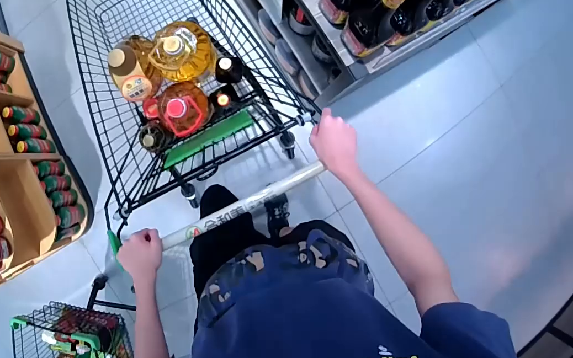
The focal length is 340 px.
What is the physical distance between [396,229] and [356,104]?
112.1cm

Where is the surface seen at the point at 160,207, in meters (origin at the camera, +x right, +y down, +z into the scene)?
(-0.671, 0.160, 1.733)

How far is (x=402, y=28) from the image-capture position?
604 millimetres

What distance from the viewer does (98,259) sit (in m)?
1.549

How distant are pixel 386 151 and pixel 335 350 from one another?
1.396 m

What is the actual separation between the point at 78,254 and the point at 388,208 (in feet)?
5.517

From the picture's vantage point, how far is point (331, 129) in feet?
1.990

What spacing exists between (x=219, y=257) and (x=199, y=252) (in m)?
0.066

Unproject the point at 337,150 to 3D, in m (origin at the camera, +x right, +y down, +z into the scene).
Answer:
(0.091, -0.049, 0.595)

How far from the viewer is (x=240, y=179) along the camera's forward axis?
1.597 m

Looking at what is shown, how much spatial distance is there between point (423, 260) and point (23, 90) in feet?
6.459

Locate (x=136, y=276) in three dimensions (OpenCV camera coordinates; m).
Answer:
(-0.273, 0.190, 0.577)

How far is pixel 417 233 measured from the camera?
1.501 feet

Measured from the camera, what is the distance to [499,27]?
165.2cm

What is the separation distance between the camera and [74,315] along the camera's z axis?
1.045m

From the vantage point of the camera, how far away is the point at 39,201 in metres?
1.121

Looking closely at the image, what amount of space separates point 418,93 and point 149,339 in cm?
156.1

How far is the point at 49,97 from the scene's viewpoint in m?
1.462
